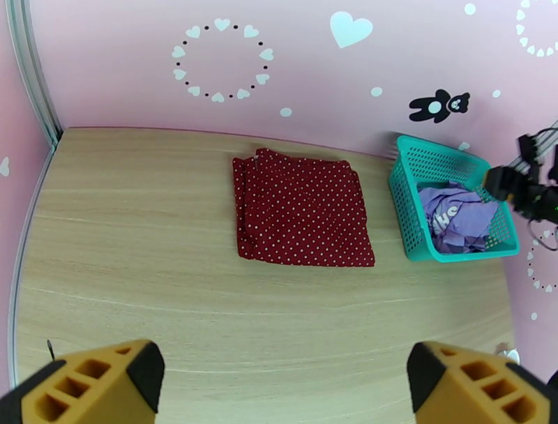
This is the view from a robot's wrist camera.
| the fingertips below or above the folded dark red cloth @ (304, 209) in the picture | Below. |
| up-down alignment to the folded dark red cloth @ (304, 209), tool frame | 0.120 m down. |
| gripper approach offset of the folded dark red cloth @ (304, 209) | 0.367 m. |
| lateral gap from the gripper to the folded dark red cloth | 0.035 m right. |
